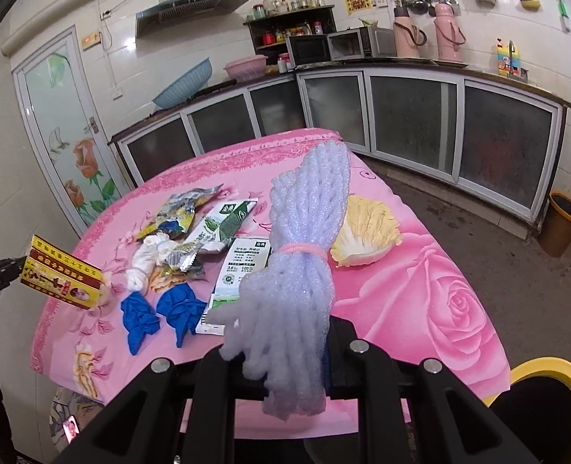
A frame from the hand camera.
Give the depth of the spot at (179,75) relative to the camera.
Answer: 1629mm
Give the depth of the spot at (409,47) relative to the camera.
Answer: 1075mm
Give the depth of the spot at (352,161) relative to the camera.
Answer: 538mm
Give the depth of the spot at (361,71) relative to the camera.
Answer: 1156mm
Give the depth of the spot at (292,409) relative to the camera.
Answer: 73mm
